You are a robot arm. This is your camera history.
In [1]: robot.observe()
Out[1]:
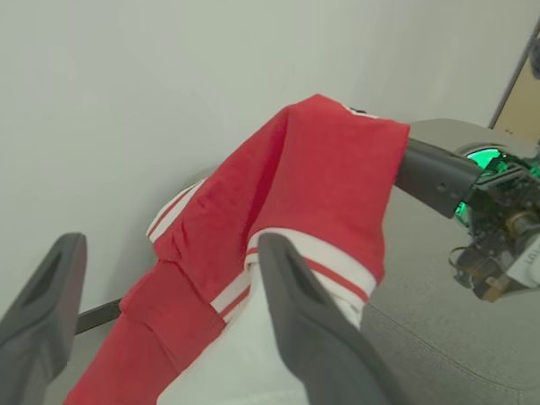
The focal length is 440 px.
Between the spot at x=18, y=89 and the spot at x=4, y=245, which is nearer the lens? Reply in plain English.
The spot at x=18, y=89, it seems.
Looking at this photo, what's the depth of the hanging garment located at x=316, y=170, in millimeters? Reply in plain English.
I'd estimate 207 mm.
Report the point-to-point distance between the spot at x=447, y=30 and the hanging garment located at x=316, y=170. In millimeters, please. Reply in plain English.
Estimated: 1200 mm.
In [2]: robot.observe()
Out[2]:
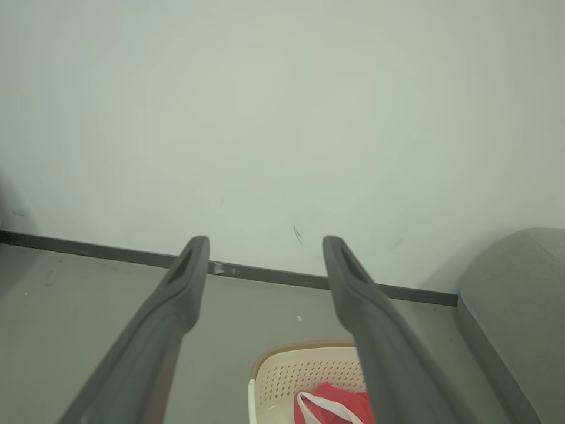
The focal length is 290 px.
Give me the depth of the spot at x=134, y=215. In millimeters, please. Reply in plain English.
692 mm.
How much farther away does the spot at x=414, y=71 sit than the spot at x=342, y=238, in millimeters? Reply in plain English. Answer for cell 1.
Just about 1019 mm.
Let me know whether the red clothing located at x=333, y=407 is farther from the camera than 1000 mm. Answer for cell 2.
nope
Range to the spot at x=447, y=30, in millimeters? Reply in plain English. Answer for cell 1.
The camera is 1236 mm from the spot at x=447, y=30.
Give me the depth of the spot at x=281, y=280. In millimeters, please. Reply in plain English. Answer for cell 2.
792 mm, roughly.
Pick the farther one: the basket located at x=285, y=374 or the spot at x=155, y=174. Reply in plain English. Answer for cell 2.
The spot at x=155, y=174 sits farther back.
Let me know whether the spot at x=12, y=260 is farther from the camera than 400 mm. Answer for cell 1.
yep
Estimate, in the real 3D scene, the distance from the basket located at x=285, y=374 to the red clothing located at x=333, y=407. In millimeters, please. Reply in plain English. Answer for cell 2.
That's roughly 92 mm.
